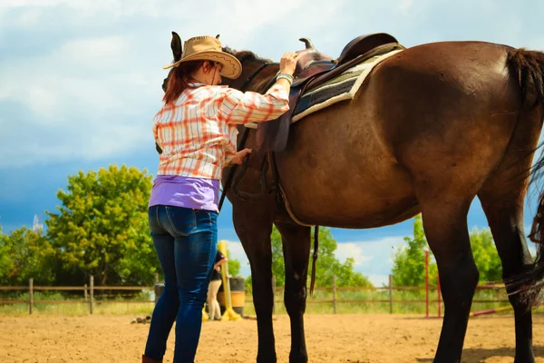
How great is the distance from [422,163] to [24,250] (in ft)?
136

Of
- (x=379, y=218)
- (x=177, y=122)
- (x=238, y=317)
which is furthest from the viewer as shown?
(x=238, y=317)

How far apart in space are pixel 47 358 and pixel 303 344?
2.77 m

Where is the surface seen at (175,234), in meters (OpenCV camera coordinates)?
(-0.49, 0.27, 3.12)

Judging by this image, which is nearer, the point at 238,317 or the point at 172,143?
the point at 172,143

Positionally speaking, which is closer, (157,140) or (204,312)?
(157,140)

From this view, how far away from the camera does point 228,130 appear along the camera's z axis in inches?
137

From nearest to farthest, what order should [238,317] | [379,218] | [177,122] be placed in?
[177,122] < [379,218] < [238,317]

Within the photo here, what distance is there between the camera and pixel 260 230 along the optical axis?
4.30m

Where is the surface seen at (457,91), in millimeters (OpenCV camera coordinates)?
(994, -483, 3295)

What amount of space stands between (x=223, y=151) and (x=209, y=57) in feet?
1.70

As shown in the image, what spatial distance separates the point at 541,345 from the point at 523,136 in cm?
472

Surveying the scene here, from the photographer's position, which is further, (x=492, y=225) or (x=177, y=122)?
(x=492, y=225)

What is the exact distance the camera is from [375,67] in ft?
12.0

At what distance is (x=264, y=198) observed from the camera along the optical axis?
4223mm

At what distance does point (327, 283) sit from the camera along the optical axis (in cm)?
4234

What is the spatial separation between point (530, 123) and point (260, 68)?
2419mm

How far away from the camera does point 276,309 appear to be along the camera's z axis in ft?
64.3

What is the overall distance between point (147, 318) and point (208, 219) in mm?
11552

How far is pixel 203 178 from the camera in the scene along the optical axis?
3.19 m

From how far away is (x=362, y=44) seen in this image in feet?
13.7

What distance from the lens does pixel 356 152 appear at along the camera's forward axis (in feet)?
11.5

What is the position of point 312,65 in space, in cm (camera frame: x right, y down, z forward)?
(29, -83, 441)
